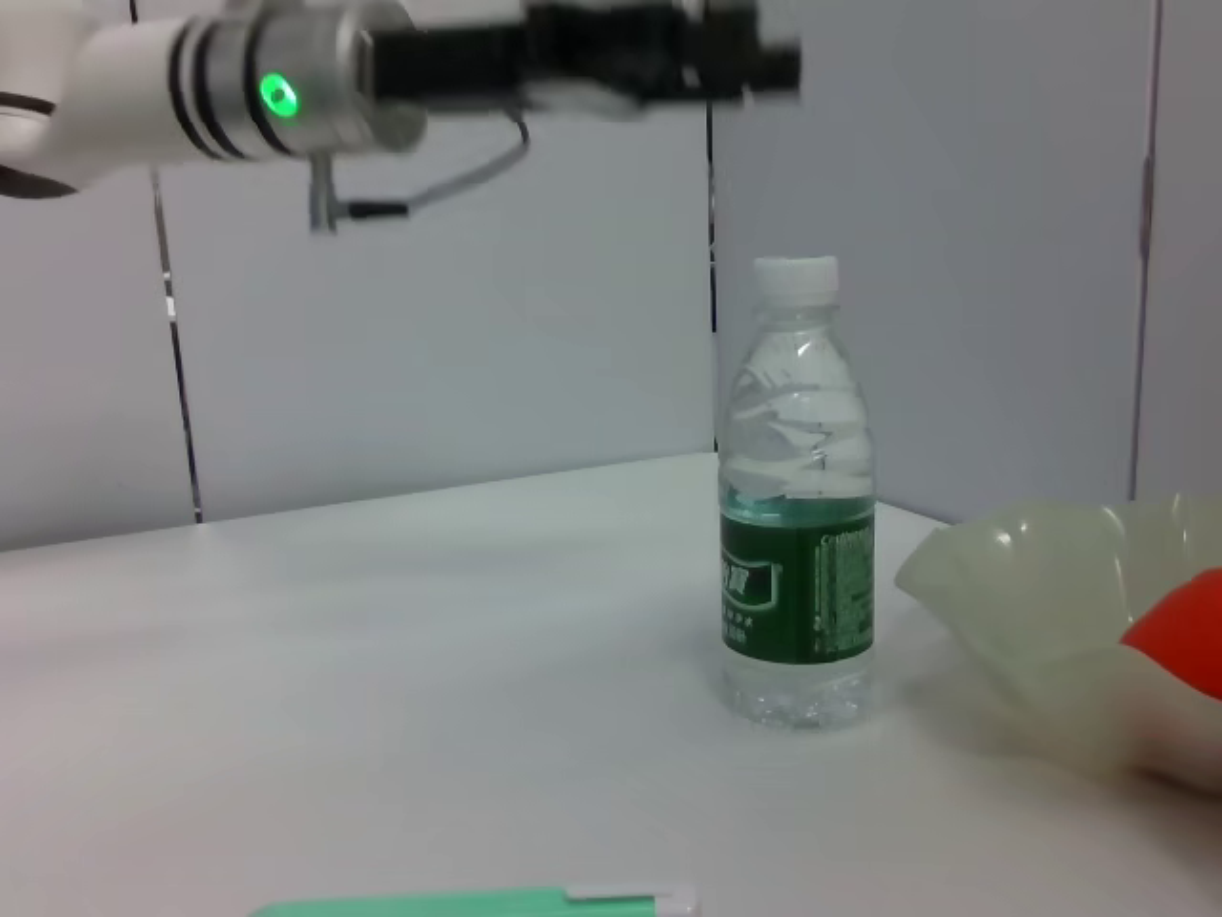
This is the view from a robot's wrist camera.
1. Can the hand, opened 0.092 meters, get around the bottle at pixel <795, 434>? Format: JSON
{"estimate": true}
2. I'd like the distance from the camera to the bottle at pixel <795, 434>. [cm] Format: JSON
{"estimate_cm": 41.6}
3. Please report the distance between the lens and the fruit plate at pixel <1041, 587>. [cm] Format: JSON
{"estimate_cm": 50.8}
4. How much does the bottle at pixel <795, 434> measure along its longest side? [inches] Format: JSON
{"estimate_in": 6.9}
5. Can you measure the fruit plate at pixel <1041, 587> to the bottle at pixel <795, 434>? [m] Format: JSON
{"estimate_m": 0.165}
